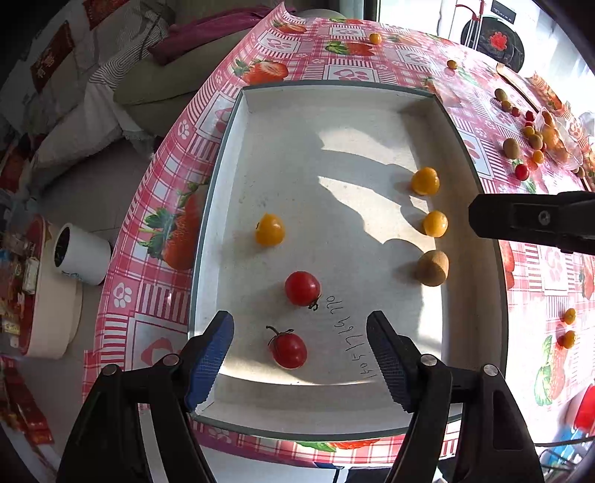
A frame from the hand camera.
The physical width of the yellow tomato at pixel (269, 233) comes out to 2.0 cm.
Seen from the camera, the shallow white tray lies at a depth of 18.7 cm.
In reality, the red cherry tomato at pixel (302, 287) is 2.3 cm wide.
In camera coordinates, the red cherry tomato at pixel (302, 287) has a depth of 13.7 cm.
